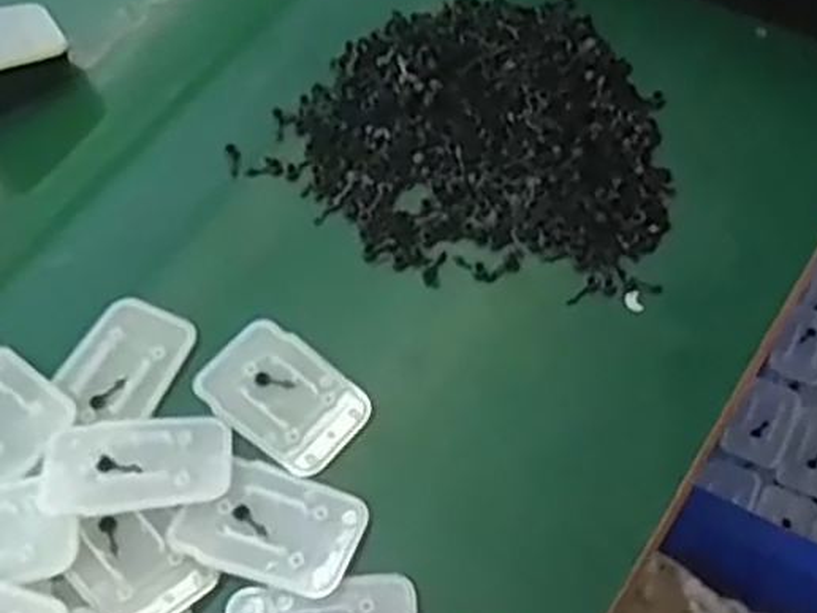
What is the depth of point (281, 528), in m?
0.391
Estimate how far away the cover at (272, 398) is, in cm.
42.6
